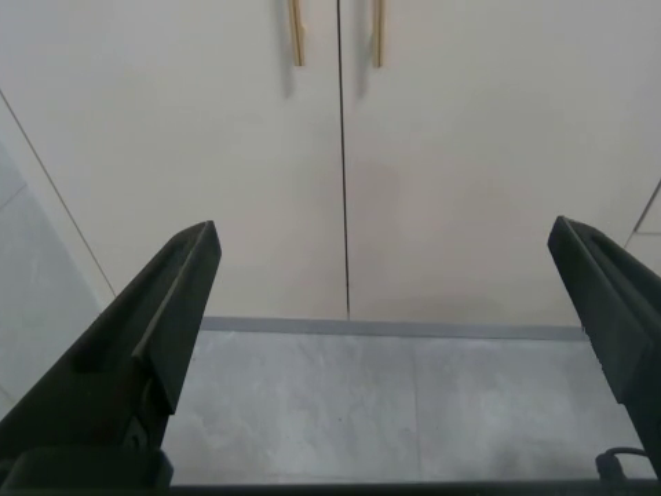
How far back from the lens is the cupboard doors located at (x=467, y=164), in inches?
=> 18.6 inches
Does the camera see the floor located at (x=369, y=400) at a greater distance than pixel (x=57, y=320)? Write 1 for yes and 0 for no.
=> 1
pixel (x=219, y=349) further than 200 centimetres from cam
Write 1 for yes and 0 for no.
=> 0
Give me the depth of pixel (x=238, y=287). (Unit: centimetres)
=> 63.2 centimetres
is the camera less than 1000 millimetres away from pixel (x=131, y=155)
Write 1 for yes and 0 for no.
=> 1
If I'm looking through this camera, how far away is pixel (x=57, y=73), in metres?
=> 0.452 metres
